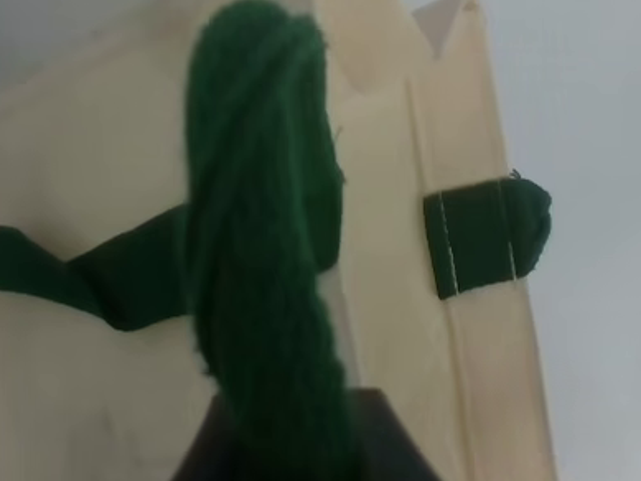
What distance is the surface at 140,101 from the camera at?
Approx. 45.0 cm.
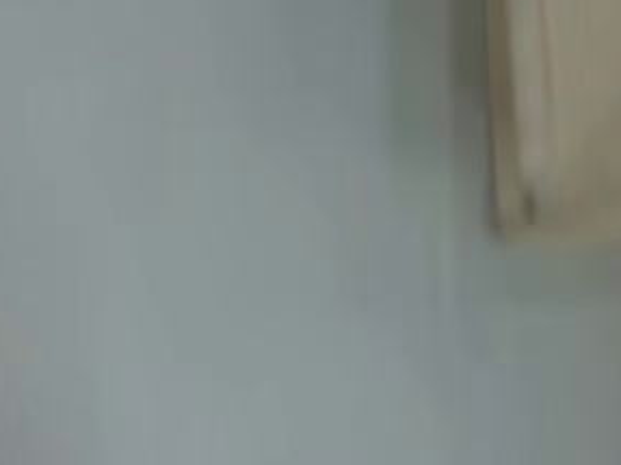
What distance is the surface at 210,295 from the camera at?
Approx. 40.5 cm.
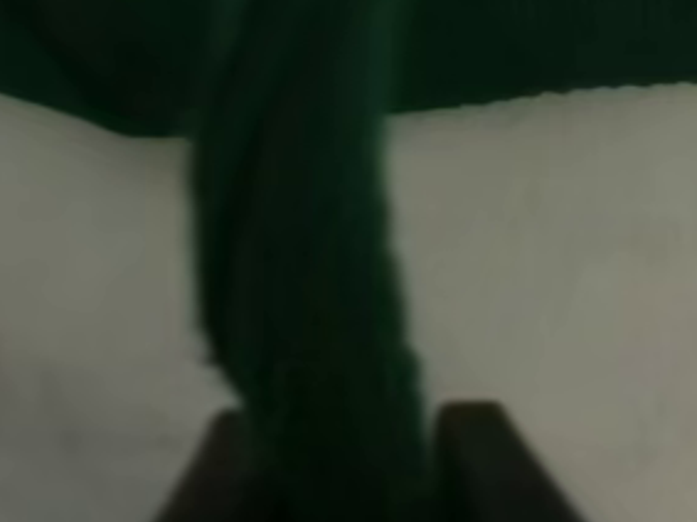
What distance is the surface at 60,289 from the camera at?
Approx. 29.0 cm.
